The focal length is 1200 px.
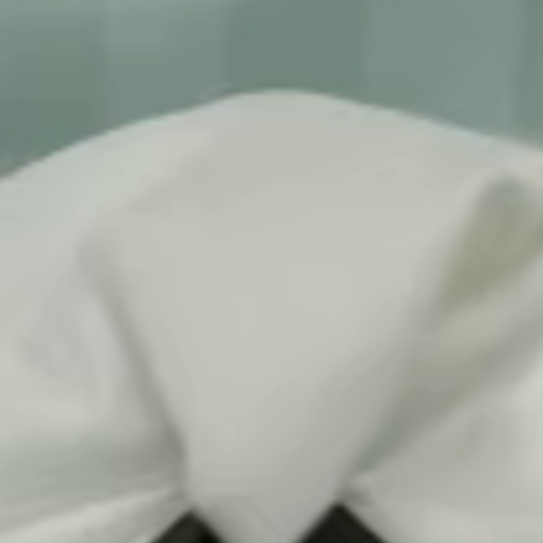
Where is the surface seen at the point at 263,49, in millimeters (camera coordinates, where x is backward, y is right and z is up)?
(-309, -2, 57)

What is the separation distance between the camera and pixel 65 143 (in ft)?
1.101

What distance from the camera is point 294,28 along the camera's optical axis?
0.999 ft

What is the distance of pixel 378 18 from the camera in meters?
0.295

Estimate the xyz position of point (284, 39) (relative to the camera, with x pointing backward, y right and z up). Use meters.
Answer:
(-0.306, 0.003, 0.059)

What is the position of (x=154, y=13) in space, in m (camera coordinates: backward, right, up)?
(-0.324, -0.032, 0.070)

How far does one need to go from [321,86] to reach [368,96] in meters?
0.013

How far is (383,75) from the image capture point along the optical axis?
0.293 meters

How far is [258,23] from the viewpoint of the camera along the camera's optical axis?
30.9cm

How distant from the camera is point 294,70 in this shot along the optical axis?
304mm

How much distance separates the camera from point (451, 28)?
0.938ft

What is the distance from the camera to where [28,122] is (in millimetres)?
342

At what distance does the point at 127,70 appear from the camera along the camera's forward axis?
0.327 m
